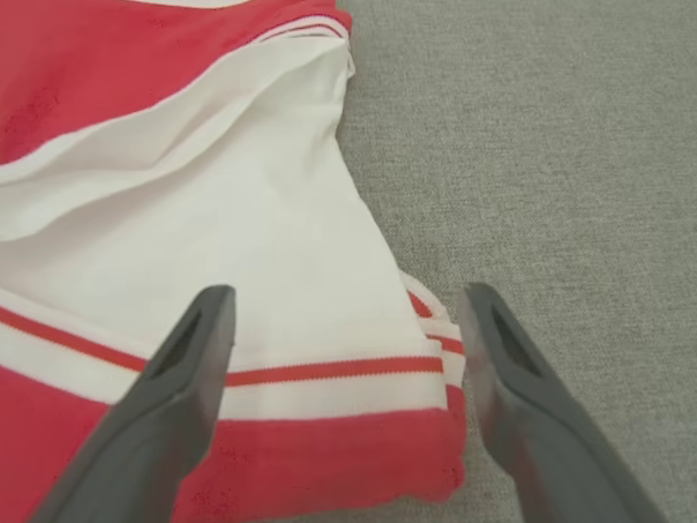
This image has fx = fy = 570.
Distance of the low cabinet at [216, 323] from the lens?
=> can't see any low cabinet
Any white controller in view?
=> no
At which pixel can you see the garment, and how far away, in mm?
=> [111, 45], 225 millimeters
